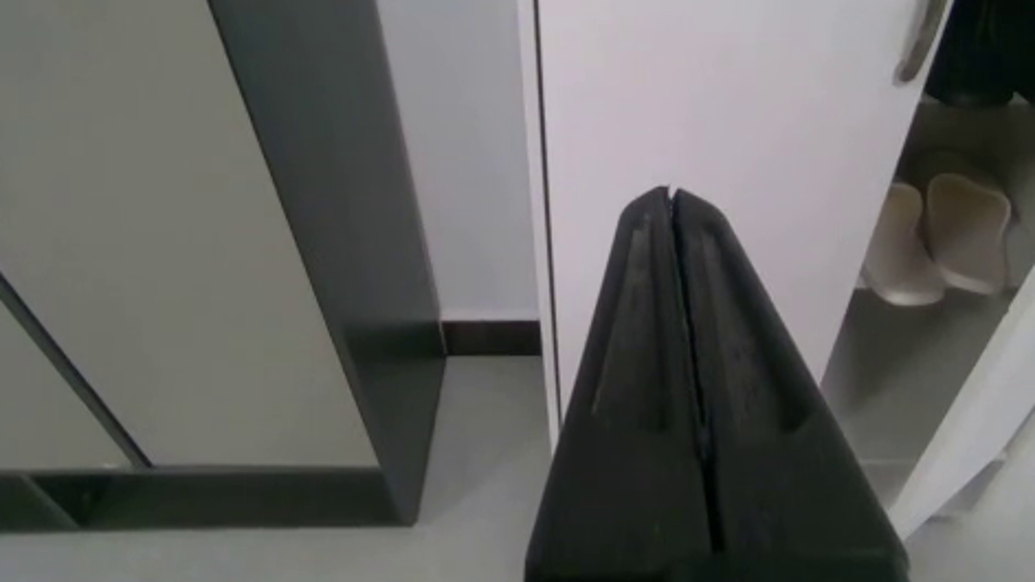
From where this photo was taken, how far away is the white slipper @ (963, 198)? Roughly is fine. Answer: 75 cm from the camera.
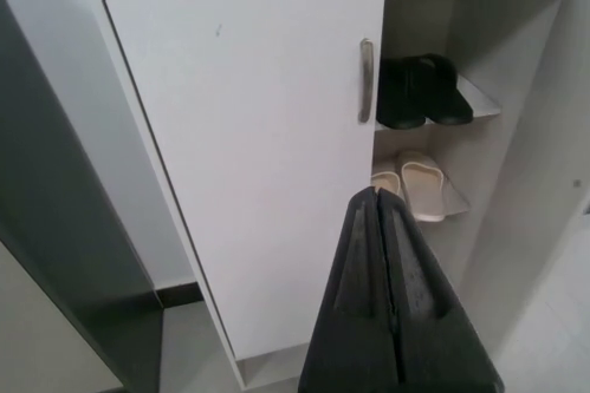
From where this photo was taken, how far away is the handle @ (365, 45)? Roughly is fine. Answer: 38 cm from the camera.
